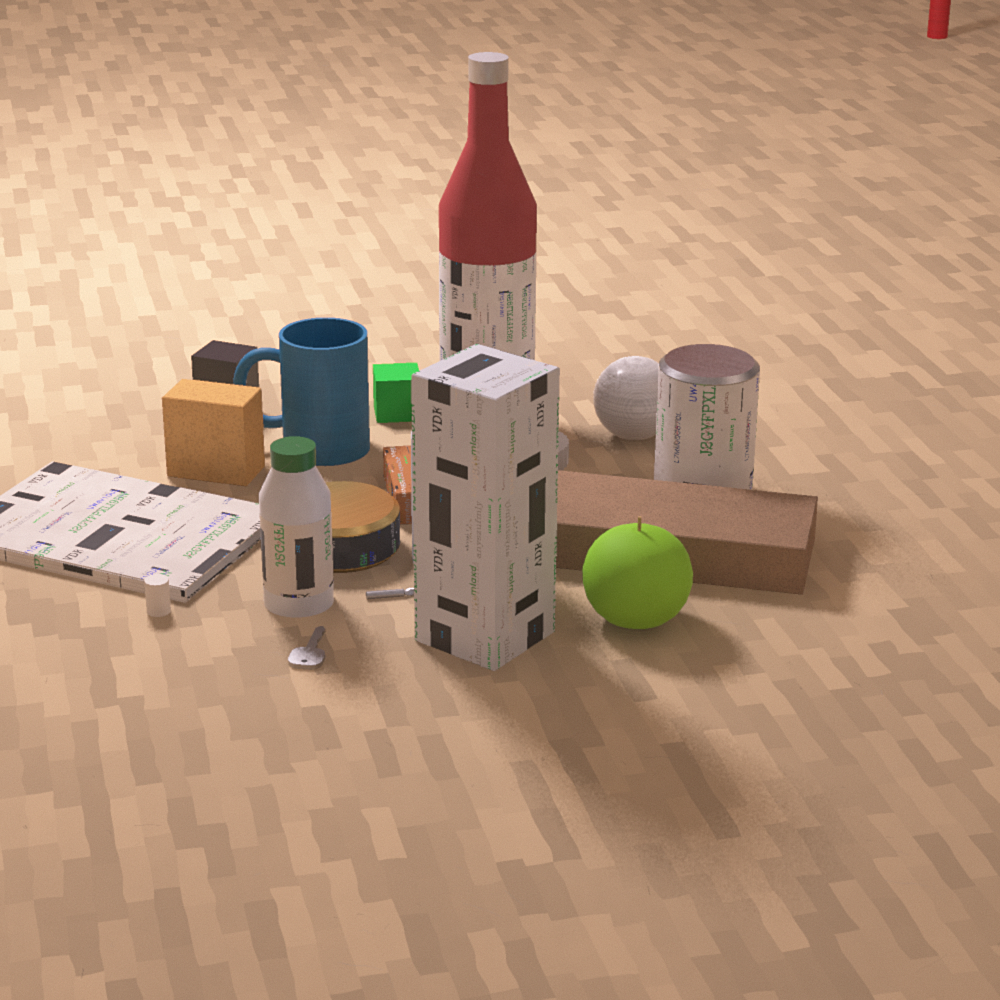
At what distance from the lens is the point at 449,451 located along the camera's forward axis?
4.414 ft

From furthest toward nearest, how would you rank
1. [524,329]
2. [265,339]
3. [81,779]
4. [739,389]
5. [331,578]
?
[265,339]
[524,329]
[739,389]
[331,578]
[81,779]

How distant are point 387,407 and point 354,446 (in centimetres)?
7.8

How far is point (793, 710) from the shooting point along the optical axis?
1.348 m

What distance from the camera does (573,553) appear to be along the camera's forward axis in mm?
1512

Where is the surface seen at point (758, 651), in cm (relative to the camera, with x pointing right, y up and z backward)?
(16.9, -9.9, -141.5)

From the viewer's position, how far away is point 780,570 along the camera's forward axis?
1.482 meters

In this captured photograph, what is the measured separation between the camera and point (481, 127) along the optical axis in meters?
1.622

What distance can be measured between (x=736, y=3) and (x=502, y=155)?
159.4 cm

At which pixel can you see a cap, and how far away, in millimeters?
(157, 595), 1446 millimeters

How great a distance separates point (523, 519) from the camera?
4.487 ft

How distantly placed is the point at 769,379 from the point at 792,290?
225 millimetres

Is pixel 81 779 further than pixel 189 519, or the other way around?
pixel 189 519

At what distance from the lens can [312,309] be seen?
1.982 metres

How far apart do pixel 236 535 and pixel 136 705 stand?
22.0 cm

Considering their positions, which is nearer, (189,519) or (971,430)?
(189,519)

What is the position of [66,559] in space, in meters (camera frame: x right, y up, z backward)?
(-0.302, -0.041, -1.505)

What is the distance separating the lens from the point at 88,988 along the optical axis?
109.9 cm
